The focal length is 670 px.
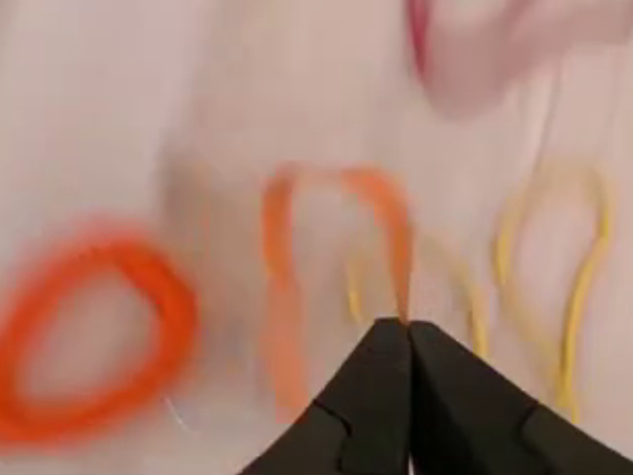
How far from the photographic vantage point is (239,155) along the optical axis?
0.548 ft

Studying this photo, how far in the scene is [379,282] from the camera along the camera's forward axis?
172 mm

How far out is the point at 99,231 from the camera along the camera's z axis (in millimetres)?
163

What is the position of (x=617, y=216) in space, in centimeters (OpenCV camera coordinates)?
(8.4, -0.6, 18.1)

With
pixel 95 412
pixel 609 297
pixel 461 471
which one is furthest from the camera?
pixel 609 297

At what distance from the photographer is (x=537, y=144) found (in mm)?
177

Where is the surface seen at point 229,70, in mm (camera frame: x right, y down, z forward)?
(-21, -41, 166)

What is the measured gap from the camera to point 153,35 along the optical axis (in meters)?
0.164

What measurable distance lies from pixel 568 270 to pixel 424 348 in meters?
0.104

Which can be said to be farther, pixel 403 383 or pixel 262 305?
pixel 262 305

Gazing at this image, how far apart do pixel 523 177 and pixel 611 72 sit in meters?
0.039

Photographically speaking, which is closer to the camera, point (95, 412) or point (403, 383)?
point (403, 383)

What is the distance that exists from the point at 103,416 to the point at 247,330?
4.0cm

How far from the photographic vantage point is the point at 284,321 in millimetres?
169

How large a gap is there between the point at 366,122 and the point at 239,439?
87 mm

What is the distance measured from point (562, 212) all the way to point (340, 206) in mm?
61

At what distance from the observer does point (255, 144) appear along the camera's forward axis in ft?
0.549

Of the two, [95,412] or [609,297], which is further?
[609,297]

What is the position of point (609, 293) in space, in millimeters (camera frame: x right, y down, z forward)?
(81, 15, 181)

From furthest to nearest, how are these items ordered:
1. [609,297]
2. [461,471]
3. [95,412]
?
[609,297] > [95,412] > [461,471]

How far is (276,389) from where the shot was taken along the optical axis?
0.170 m

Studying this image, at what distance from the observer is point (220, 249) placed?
16.7 cm
